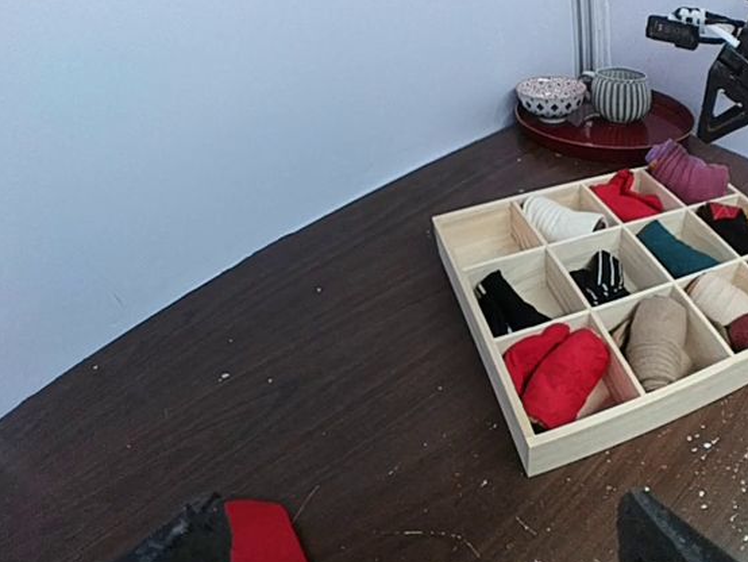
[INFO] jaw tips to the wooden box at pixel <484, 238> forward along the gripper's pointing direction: 39.3 centimeters
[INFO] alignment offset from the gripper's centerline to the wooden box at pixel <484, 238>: right: 6.0 centimeters and down: 6.2 centimeters
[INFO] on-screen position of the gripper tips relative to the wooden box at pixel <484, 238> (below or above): below
